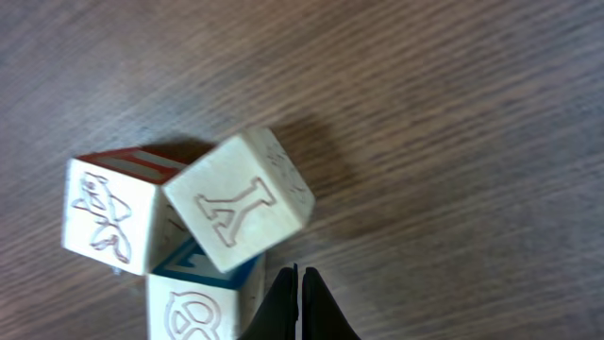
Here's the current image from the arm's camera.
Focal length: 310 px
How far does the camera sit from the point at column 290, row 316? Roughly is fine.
6 centimetres.
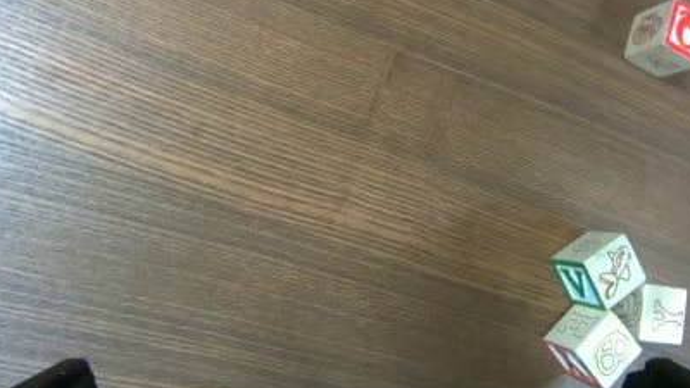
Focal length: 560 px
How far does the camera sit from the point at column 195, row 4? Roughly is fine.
26 centimetres.
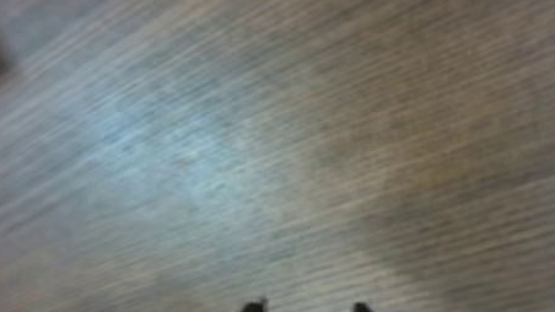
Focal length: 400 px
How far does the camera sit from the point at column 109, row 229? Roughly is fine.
16 centimetres.
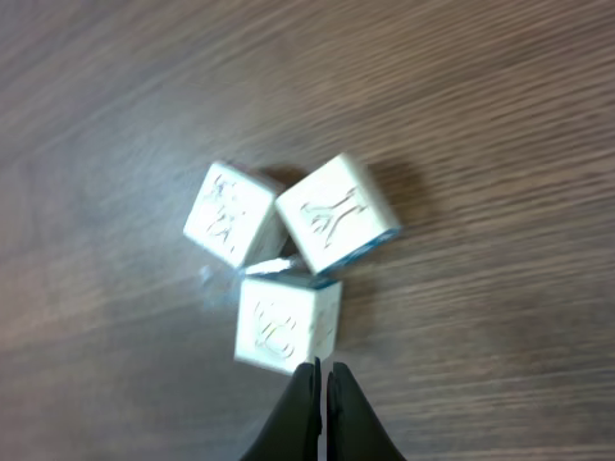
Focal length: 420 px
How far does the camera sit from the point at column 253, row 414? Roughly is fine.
19 centimetres.
